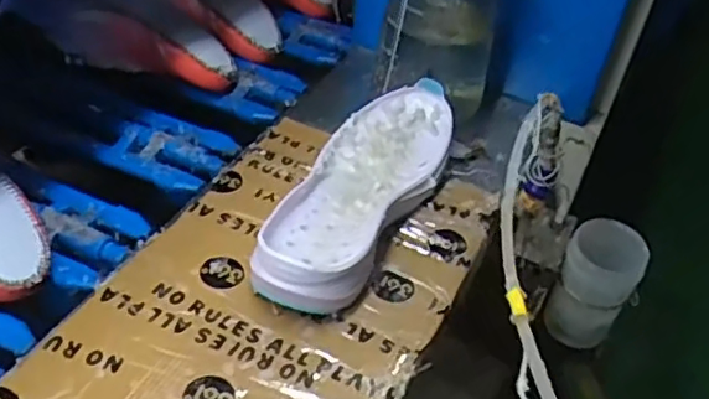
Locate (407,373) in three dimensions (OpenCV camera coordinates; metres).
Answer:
(0.038, 0.124, 0.525)

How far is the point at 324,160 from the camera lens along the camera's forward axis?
25.26 inches

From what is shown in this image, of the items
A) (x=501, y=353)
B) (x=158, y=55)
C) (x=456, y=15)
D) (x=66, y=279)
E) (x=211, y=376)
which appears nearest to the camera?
(x=211, y=376)

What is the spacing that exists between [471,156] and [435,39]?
0.402 feet

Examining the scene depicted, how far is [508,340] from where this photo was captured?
1106 mm

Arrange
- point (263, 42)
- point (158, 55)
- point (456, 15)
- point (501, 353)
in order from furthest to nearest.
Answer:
point (501, 353), point (263, 42), point (158, 55), point (456, 15)

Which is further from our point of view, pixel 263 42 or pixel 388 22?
pixel 263 42

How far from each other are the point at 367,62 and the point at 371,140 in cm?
16.5

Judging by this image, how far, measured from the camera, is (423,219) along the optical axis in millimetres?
649

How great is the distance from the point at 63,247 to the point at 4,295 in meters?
0.073

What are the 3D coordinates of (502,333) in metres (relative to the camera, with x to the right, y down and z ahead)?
(0.224, 0.203, 1.110)

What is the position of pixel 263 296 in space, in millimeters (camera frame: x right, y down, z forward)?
(-67, 72, 544)

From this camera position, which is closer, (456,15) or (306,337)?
(306,337)

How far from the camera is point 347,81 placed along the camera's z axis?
0.818 meters

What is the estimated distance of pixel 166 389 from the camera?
1.617 ft

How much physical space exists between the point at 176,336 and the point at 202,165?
0.796 feet

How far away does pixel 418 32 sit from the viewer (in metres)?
0.688

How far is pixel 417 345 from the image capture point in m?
0.544

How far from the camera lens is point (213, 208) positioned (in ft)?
2.053

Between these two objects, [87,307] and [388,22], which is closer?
[87,307]

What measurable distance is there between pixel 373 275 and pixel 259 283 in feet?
0.317

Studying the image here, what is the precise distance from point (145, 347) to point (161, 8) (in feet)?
1.651

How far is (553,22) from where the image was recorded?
74.6 cm
